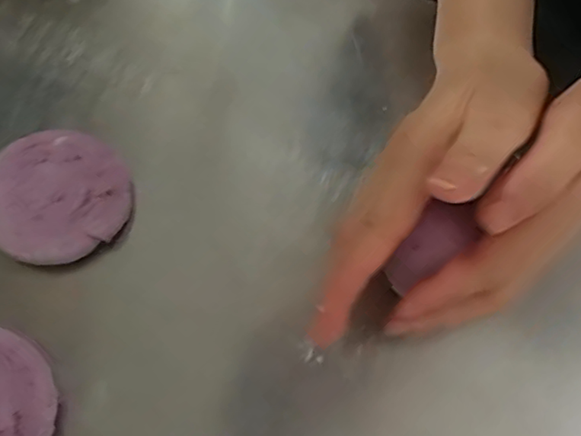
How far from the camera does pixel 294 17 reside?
37.8 cm

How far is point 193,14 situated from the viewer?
1.240 feet

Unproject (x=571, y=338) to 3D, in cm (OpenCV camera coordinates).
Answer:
(14.8, 6.3, 30.9)

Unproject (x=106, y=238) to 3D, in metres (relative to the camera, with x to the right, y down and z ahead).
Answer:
(-0.097, 0.011, 0.316)

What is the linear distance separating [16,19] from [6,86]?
5.2 centimetres

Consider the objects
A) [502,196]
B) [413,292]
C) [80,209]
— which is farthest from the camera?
[80,209]

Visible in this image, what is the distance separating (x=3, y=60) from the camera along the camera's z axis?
0.36m

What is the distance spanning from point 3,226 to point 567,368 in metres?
0.30

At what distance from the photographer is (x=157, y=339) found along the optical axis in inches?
13.83

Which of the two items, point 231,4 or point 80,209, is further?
point 231,4

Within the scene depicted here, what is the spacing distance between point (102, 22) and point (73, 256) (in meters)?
0.16

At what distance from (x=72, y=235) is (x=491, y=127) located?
0.689 ft

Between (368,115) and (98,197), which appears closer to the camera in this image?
(98,197)

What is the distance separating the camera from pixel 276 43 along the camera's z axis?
1.233 feet

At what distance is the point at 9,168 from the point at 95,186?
0.05 metres

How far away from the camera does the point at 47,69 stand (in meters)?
0.36

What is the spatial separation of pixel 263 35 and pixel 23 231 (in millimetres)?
183

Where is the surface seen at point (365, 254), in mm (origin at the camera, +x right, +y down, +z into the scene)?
(32, 15, 253)

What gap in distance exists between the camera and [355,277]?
0.25 m

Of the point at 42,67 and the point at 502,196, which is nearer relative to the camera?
the point at 502,196

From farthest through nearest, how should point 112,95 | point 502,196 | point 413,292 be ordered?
1. point 112,95
2. point 413,292
3. point 502,196

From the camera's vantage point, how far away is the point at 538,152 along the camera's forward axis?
24.0cm

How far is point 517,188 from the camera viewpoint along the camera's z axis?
236 millimetres
